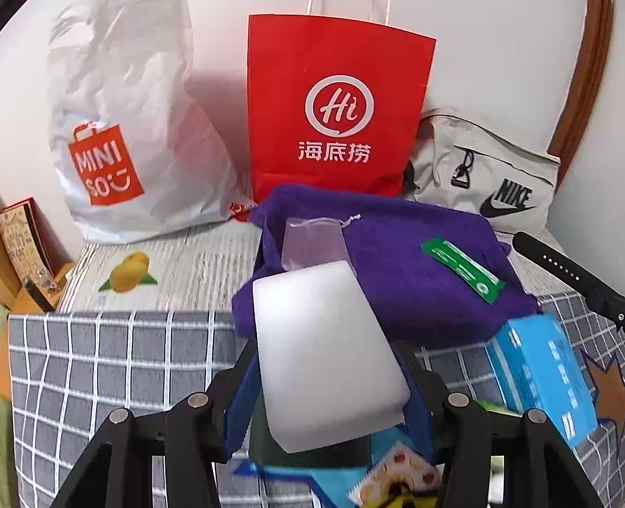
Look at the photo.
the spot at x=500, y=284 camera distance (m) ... 0.319
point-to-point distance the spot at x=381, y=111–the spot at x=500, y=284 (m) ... 0.279
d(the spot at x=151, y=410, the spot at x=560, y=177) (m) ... 0.925
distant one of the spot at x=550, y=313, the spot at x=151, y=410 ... spot at x=550, y=313
